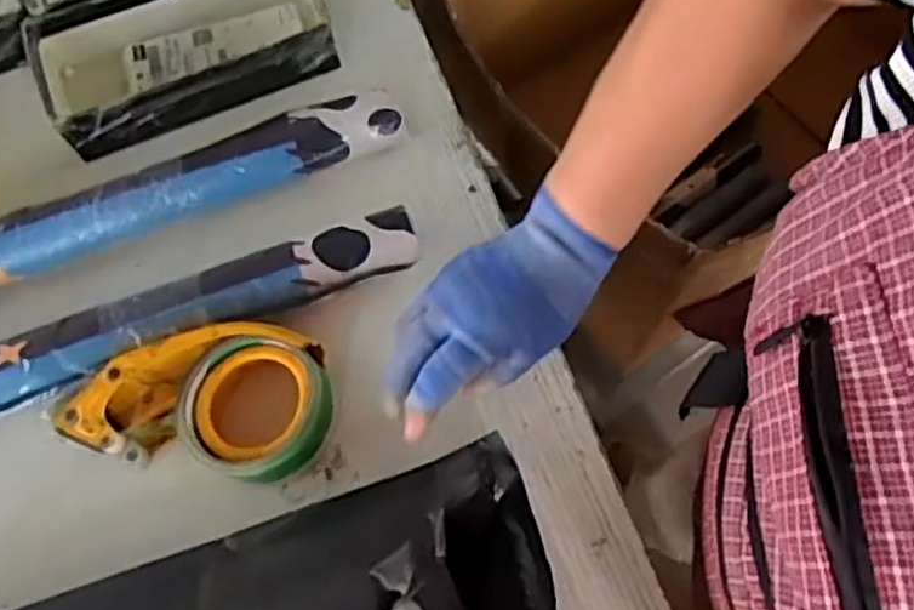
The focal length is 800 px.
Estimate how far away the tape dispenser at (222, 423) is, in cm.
50.1
